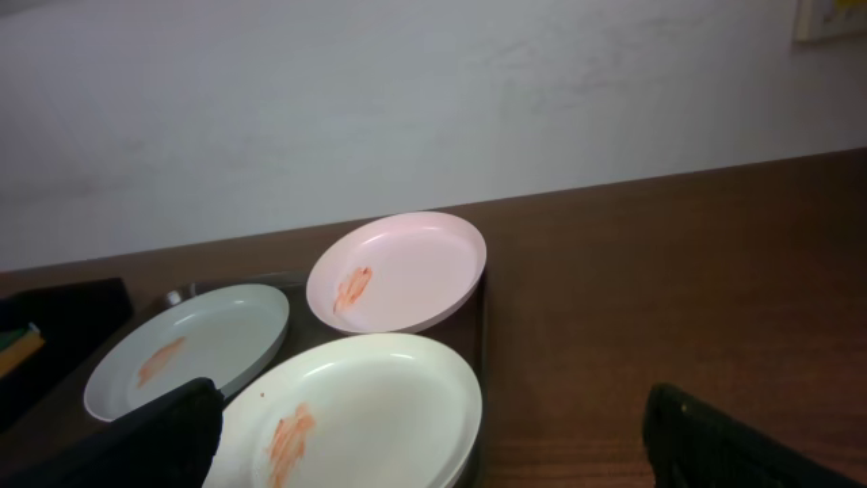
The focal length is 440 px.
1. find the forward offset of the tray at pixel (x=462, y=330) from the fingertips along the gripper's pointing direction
25.0 centimeters
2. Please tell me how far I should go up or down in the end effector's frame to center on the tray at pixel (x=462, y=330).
16.1 centimeters down
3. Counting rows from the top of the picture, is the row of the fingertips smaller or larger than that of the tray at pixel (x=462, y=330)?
larger
